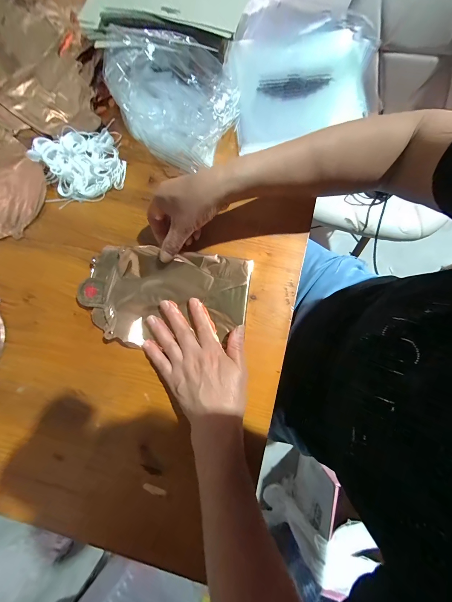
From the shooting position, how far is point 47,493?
26.9 cm

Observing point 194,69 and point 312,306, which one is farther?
point 312,306

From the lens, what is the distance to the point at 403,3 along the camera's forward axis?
1.827ft

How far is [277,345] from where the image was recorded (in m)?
0.305

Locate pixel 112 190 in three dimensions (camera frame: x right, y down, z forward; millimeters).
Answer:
(-174, -170, 358)

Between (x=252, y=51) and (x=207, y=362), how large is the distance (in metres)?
0.512

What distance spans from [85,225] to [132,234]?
77 mm

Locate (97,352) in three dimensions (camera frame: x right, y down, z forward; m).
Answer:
(-0.170, 0.069, 0.308)

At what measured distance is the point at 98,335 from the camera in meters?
0.313

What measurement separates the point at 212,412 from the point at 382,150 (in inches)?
13.18

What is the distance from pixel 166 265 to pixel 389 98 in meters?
0.865

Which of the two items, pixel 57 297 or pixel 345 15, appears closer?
pixel 57 297

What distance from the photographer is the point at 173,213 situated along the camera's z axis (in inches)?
10.79

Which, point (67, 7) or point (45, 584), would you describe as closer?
point (67, 7)

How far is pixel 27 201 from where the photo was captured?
35.5cm

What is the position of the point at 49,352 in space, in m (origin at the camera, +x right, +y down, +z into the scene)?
(-0.235, 0.069, 0.310)

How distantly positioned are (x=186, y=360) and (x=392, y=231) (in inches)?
26.59

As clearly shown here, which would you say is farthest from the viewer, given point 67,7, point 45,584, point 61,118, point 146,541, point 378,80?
point 378,80

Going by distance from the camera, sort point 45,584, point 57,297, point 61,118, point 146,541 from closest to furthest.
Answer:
point 146,541, point 57,297, point 61,118, point 45,584

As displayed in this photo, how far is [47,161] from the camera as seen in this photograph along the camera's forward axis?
0.345 m

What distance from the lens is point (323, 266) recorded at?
1.663 feet

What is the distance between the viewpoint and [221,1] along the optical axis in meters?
0.413

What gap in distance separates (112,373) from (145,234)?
197 millimetres
